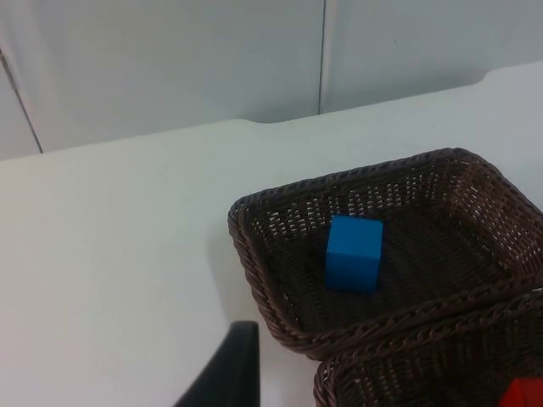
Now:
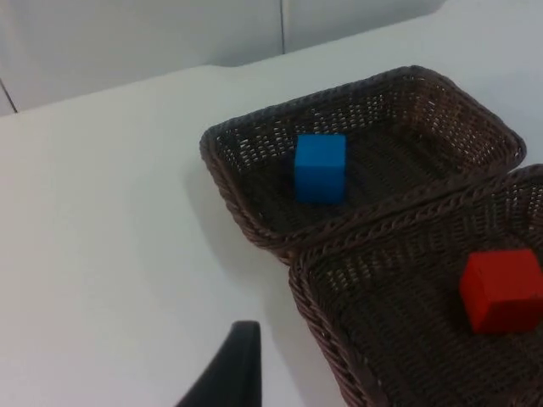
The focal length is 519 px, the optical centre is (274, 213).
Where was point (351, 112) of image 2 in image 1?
[389, 191]
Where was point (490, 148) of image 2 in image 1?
[537, 249]
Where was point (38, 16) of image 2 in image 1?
[75, 62]
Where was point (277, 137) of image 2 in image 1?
[309, 212]
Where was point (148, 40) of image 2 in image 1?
[184, 91]
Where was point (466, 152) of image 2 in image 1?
[509, 248]
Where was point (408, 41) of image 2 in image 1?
[449, 111]
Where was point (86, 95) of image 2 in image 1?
[115, 140]
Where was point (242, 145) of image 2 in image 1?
[271, 218]
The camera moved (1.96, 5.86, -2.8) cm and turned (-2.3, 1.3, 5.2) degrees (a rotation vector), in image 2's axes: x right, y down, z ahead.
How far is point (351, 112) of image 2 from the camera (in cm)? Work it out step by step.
In image 1: (389, 191)
Lens distortion: small
Corrected for the turn = (389, 191) rotated by (2.3, -1.3, -5.2) degrees = (374, 160)
Parallax in y = 160 − 112 = 48 px
Pixels from centre = 160 − 213 = -53 px
Depth = (focal length × move down − pixels from centre × move ahead) / parallax = (519 × 5.86 − (-53) × (-2.8)) / 48 = (3041.34 − 148.4) / 48 = 2892.94 / 48 = 60.3 cm
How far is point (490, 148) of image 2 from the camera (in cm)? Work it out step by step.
In image 1: (537, 249)
Lens distortion: small
Corrected for the turn = (537, 249) rotated by (2.3, -1.3, -5.2) degrees = (523, 205)
Parallax in y = 205 − 148 = 57 px
Pixels from centre = 205 − 213 = -8 px
Depth = (focal length × move down − pixels from centre × move ahead) / parallax = (519 × 5.86 − (-8) × (-2.8)) / 57 = (3041.34 − 22.4) / 57 = 3018.94 / 57 = 53.0 cm
